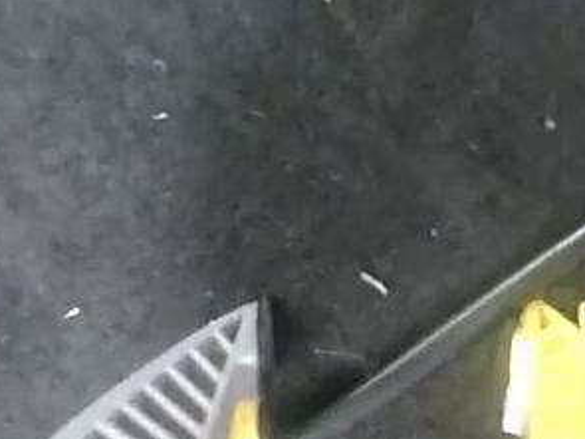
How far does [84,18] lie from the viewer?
107 mm

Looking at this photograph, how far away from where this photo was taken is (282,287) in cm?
11.8

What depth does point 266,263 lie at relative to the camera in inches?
4.60

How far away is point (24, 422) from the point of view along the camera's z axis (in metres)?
0.128

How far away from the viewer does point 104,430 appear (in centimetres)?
9.9

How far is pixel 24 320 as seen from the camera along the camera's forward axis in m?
0.122

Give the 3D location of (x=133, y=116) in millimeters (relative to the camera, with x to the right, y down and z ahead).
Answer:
(-19, -12, 111)

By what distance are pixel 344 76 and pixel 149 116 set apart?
0.024m

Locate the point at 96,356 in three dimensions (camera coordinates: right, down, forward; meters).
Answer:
(-0.026, 0.018, 0.123)

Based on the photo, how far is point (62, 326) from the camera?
0.400 feet

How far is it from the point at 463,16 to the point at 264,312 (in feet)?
0.149

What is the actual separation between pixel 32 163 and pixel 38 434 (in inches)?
1.56

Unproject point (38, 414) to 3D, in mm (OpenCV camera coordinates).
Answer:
(-35, 27, 127)

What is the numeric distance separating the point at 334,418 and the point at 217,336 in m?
0.022

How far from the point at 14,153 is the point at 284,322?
0.040 meters

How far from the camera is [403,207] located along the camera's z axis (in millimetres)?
114

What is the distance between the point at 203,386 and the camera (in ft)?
0.348

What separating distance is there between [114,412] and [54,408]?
1.11 inches
